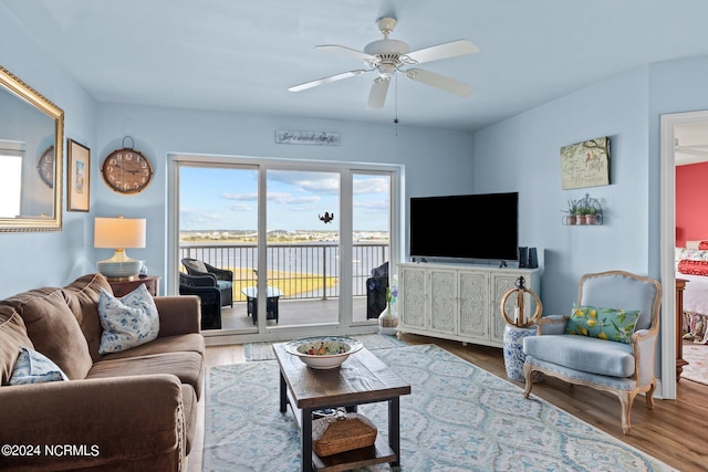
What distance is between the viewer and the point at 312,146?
468cm

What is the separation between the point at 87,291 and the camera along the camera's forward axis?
274 centimetres

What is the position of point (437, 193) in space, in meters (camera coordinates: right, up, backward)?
(1.02, 0.51, -5.21)

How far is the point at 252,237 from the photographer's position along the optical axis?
184 inches

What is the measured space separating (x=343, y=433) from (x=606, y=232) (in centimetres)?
272

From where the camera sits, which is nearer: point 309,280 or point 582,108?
point 582,108

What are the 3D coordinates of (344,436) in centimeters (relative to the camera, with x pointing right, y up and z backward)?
(-5, -100, -212)

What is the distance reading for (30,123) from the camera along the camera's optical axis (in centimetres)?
255

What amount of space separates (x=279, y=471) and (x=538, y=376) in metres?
2.25

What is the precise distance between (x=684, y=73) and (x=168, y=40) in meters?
3.56

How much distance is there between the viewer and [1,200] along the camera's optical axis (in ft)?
7.34

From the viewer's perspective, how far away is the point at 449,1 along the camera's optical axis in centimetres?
227

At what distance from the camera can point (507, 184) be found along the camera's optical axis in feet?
15.6

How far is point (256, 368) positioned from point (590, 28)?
11.6 feet

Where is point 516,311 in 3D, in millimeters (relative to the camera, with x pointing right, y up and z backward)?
(1541, -715, -4051)

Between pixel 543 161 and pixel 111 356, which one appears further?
pixel 543 161

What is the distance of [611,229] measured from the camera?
3.45m

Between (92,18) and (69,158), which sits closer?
(92,18)

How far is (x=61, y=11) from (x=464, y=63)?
2563mm

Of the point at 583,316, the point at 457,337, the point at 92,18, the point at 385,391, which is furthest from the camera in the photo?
the point at 457,337

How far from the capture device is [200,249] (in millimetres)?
4531

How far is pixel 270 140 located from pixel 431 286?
7.63 ft

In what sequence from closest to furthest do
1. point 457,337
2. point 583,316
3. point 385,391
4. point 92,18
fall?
point 385,391 < point 92,18 < point 583,316 < point 457,337
